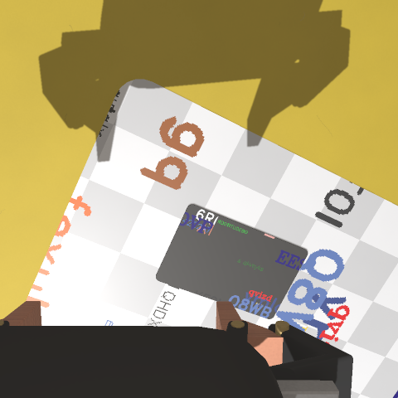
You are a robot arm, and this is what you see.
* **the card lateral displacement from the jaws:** right 5.2 cm
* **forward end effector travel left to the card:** 9.3 cm
